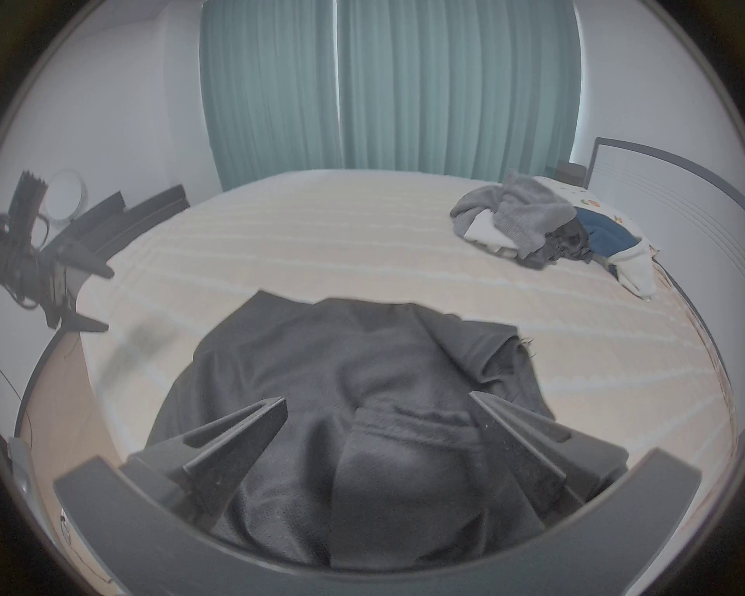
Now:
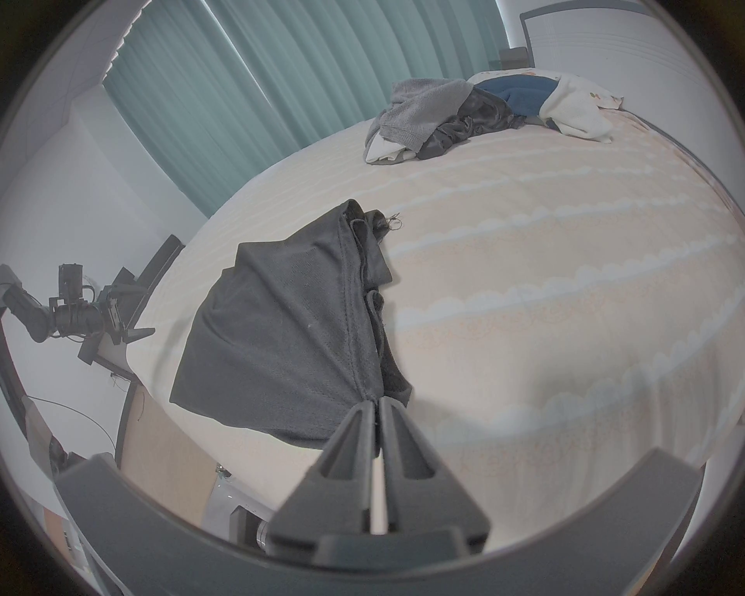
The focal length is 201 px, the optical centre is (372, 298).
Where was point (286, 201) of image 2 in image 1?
[352, 229]
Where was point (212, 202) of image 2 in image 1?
[233, 173]
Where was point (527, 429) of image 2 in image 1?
out of view
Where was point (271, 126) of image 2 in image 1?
[328, 131]
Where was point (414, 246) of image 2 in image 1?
[550, 388]
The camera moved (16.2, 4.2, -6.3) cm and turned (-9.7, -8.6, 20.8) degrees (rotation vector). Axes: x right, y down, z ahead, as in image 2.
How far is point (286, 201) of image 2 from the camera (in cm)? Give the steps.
Match in image 1: (352, 229)
Lens distortion: too large to triangulate
Depth by eye ~ 42.6 cm
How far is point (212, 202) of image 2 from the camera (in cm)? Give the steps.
Match in image 1: (233, 173)
Lens distortion: too large to triangulate
Depth by eye ~ 181.6 cm
